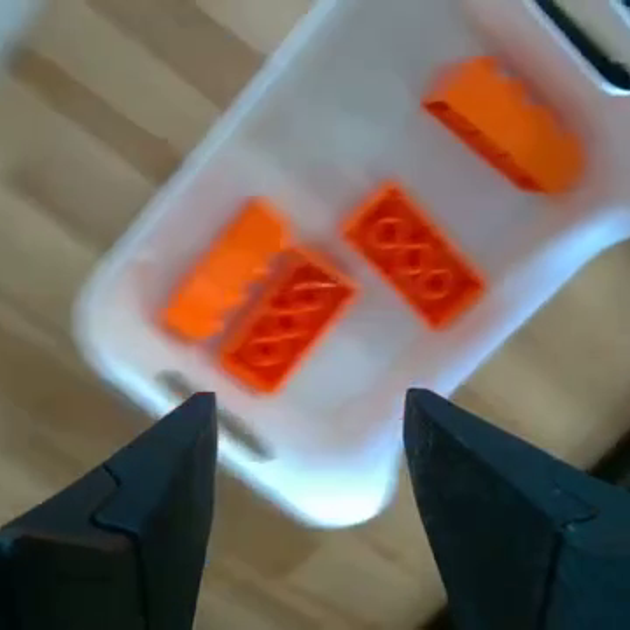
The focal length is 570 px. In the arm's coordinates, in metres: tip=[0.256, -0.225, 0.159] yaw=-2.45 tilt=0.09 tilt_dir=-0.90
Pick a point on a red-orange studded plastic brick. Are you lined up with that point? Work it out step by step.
Red-orange studded plastic brick: at (398, 238)
Where the gripper would land: (287, 269)
Offset right in the image ≈ 0.048 m
Offset up in the image ≈ 0.014 m
Image right, in the arm's axes = (cos(yaw), sin(yaw)) = (cos(-2.45), sin(-2.45)) = (-0.770, -0.638)
Image up, in the arm's axes = (-sin(yaw), cos(yaw)) = (0.638, -0.770)
Move = offset right × image right + offset up × image up = 0.048 × (-0.770, -0.638) + 0.014 × (0.638, -0.770) = (-0.028, -0.041) m
New position = tip + move = (0.256, -0.225) + (-0.028, -0.041) = (0.228, -0.266) m
Length of the move = √((-0.028)² + (-0.041)²) = 0.050 m
Lined up (within 0.02 m)? 0.050 ≥ 0.02, so no
